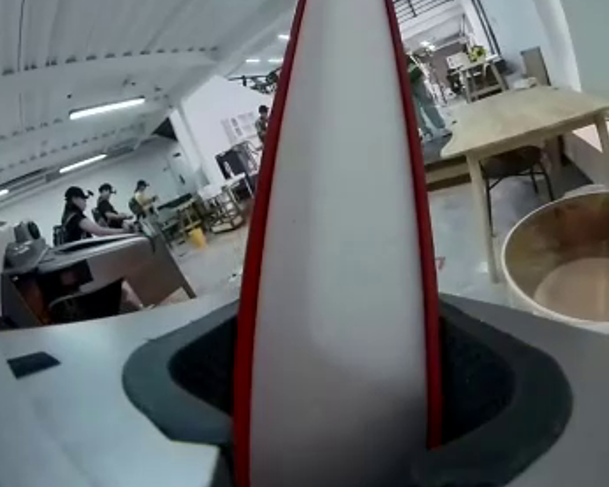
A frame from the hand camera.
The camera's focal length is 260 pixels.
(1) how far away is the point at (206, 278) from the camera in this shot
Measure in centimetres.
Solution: Approximately 312.2 cm.
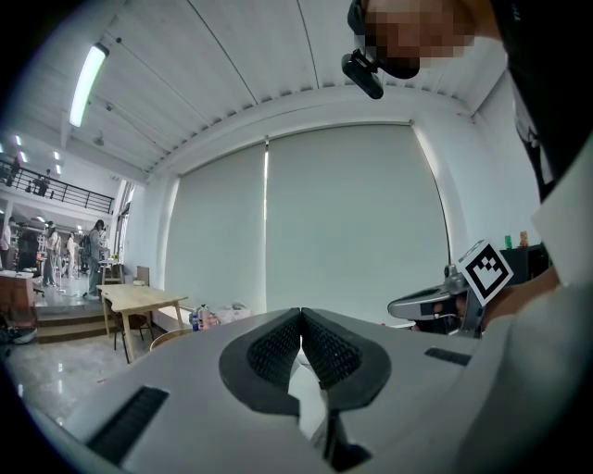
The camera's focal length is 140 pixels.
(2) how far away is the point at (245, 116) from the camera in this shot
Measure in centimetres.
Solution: Approximately 125.7 cm.
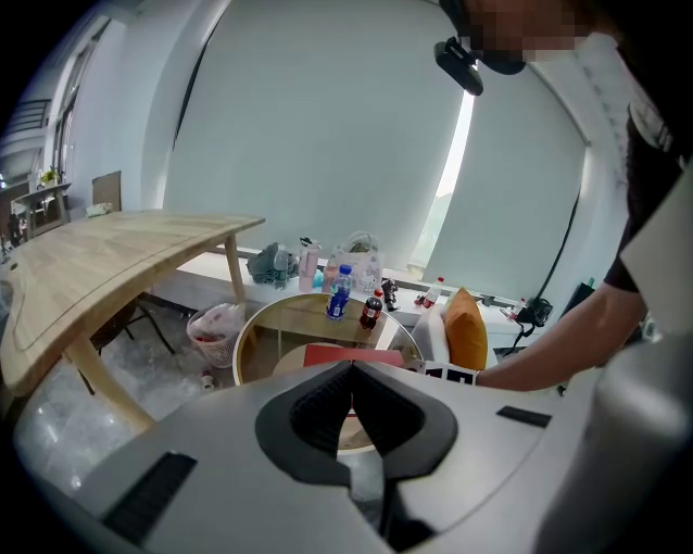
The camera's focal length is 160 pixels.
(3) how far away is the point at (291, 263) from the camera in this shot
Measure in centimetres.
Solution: Approximately 85.8 cm.
